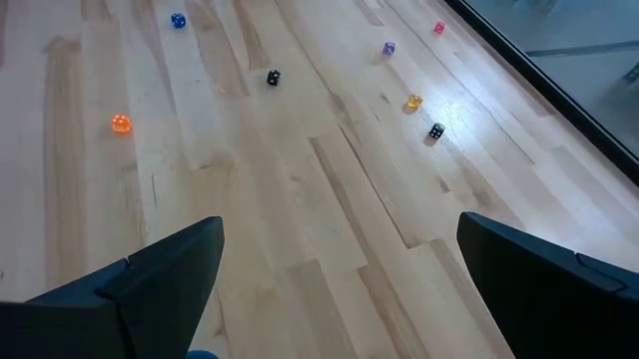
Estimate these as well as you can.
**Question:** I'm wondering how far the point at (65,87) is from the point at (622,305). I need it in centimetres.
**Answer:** Approximately 46.0 cm.

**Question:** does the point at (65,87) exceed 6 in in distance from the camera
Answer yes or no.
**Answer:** Yes.

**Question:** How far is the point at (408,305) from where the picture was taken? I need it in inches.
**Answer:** It's about 11.1 in away.

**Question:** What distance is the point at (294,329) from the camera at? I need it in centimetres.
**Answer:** Roughly 25.5 cm.

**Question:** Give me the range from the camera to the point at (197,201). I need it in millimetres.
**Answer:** Maybe 303 mm.

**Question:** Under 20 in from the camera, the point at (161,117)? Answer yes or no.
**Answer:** Yes.

